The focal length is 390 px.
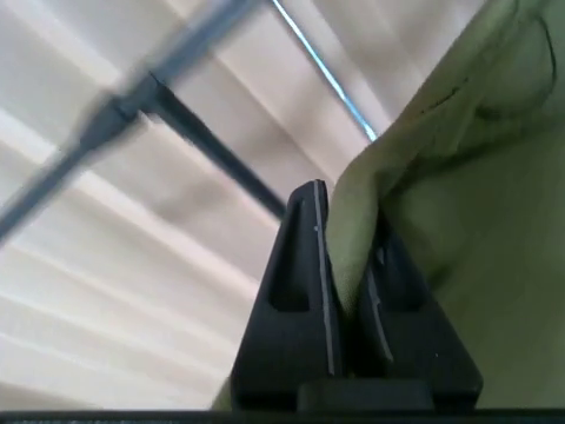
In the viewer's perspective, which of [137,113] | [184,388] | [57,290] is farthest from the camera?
[184,388]

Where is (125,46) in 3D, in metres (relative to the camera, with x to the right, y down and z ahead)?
(-0.199, -0.211, 0.494)

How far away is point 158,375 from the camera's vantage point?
3.378 feet

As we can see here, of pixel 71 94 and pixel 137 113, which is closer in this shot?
pixel 137 113

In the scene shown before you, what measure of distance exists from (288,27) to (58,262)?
584 millimetres

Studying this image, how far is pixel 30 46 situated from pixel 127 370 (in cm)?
80.7

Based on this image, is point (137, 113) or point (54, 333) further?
point (54, 333)

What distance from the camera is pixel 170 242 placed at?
710mm

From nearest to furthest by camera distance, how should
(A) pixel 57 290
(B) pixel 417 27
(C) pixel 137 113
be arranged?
1. (C) pixel 137 113
2. (B) pixel 417 27
3. (A) pixel 57 290

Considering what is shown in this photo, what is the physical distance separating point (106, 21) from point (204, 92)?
0.142 metres

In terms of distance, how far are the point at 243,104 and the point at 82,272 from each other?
0.465 metres

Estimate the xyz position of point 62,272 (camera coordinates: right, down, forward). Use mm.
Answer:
(-414, 114, 740)

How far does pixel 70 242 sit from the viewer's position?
700 mm

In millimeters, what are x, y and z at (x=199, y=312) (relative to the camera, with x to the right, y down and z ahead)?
(-187, 227, 875)

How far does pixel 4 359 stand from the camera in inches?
34.23

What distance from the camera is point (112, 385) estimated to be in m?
1.030

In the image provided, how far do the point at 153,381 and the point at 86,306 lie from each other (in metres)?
0.364

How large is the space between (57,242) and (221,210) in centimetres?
30.2

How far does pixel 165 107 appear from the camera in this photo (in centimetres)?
30.8

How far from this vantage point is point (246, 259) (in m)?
0.775

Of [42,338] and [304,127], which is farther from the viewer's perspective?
[42,338]

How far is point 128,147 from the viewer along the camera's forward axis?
587 mm

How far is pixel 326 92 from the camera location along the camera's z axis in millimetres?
544
